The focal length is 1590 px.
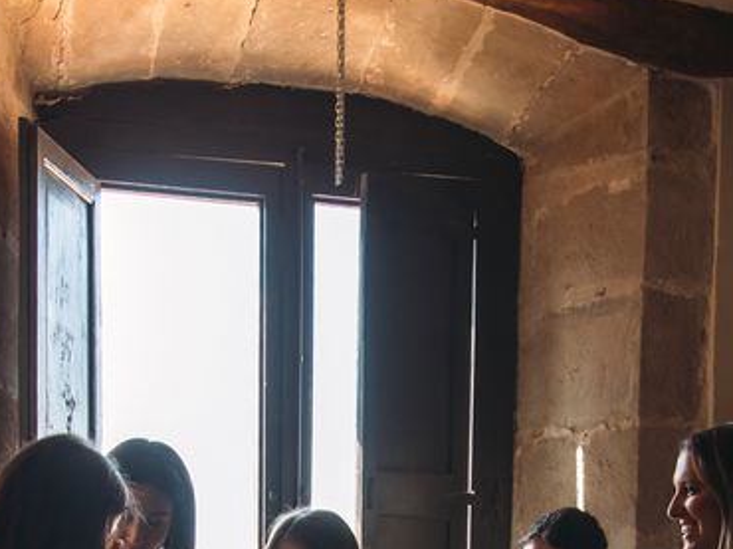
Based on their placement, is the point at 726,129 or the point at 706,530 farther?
the point at 726,129

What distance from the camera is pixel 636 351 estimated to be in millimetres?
3341

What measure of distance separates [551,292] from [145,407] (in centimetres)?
101

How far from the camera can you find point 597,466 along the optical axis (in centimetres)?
349

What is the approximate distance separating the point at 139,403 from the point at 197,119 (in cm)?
69

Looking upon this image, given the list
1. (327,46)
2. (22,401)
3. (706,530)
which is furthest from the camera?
(327,46)

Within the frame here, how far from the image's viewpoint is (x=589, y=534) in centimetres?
276

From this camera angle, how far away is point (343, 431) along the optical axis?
390 cm

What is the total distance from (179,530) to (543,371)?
1373 millimetres

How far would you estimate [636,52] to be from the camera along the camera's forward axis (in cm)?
329

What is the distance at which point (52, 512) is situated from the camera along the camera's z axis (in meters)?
1.98

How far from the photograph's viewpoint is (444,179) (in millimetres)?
3878

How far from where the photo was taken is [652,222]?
334 cm

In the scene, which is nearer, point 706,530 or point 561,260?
point 706,530

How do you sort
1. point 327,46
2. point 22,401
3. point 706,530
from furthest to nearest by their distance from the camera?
point 327,46 > point 22,401 > point 706,530

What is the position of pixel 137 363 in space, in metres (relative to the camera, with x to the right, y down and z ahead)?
(-0.55, 0.21, 3.83)

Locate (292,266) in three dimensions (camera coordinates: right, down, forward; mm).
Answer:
(-179, -19, 3852)

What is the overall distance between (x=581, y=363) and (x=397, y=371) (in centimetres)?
48

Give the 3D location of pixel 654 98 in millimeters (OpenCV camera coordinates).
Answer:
(612, -374, 3346)

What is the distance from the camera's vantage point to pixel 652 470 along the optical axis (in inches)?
132

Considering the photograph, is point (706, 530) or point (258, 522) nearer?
point (706, 530)

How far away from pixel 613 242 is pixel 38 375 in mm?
1258

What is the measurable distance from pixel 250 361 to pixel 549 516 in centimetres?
124
